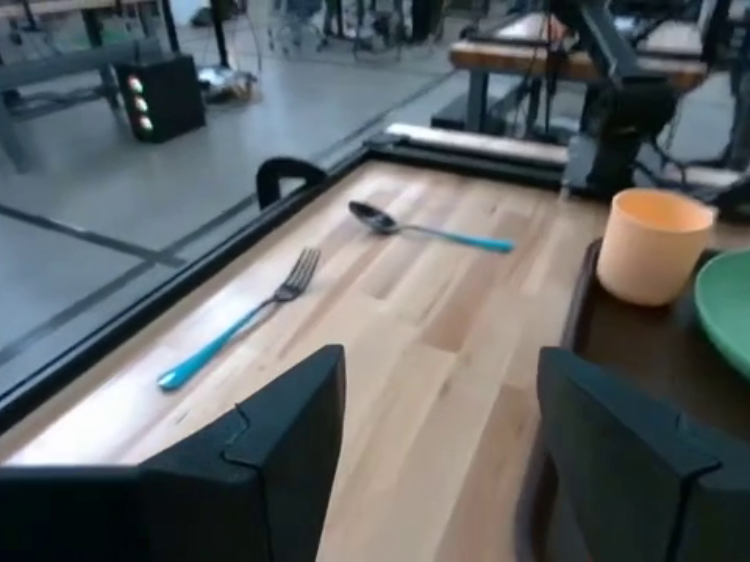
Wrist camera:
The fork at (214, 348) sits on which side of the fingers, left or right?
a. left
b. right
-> a
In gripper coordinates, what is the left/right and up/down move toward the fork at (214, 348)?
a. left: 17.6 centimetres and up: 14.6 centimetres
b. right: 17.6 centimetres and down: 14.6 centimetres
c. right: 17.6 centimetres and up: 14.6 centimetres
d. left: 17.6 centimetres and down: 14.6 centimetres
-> d
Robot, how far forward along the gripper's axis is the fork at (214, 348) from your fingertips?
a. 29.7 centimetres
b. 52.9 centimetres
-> a
